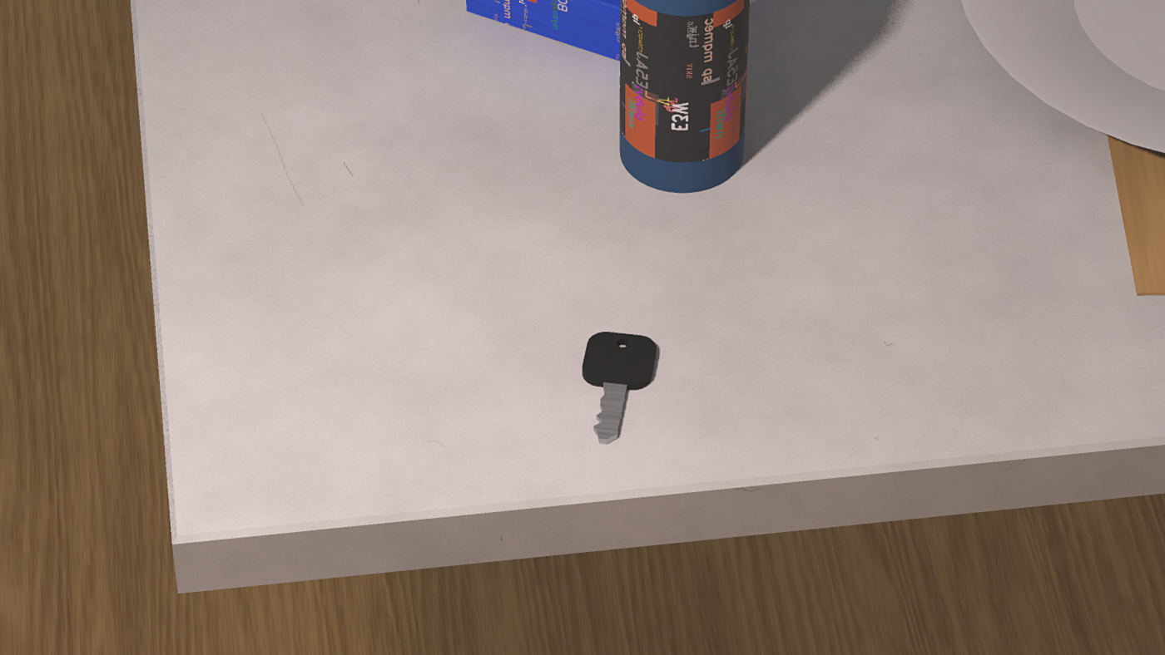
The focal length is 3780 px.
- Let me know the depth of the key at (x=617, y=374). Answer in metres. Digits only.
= 1.30
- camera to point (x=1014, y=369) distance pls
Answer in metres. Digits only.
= 1.31
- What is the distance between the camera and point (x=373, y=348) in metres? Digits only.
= 1.32
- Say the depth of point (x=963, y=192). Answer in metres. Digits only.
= 1.37
